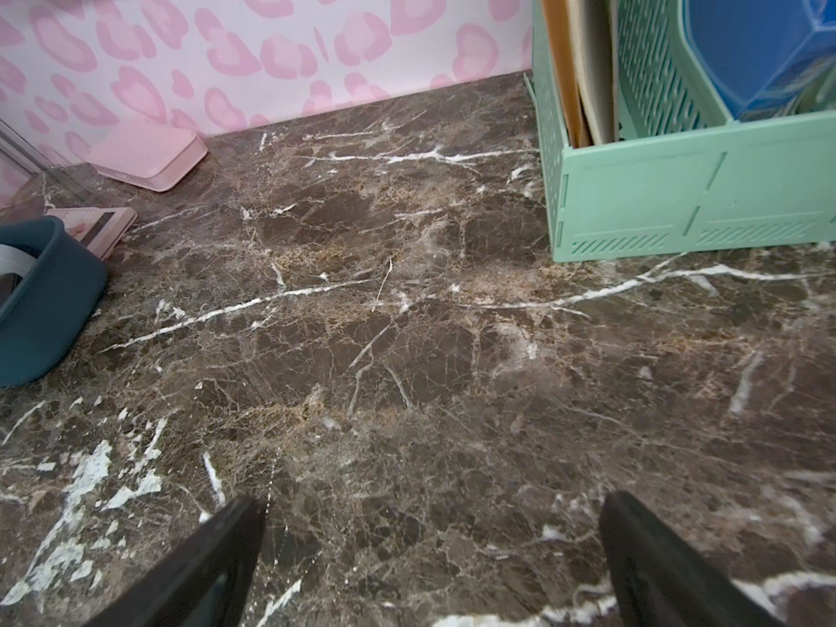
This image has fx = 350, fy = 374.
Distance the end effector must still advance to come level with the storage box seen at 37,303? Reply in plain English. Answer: It's 22.8 centimeters.
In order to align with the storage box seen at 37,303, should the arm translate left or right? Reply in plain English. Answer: I'm going with left.
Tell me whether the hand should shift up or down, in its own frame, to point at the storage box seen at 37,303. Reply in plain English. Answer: Move down.
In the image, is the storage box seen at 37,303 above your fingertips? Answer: Yes.
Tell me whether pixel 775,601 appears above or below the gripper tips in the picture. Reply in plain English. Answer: Pixel 775,601 appears below the gripper tips in the picture.
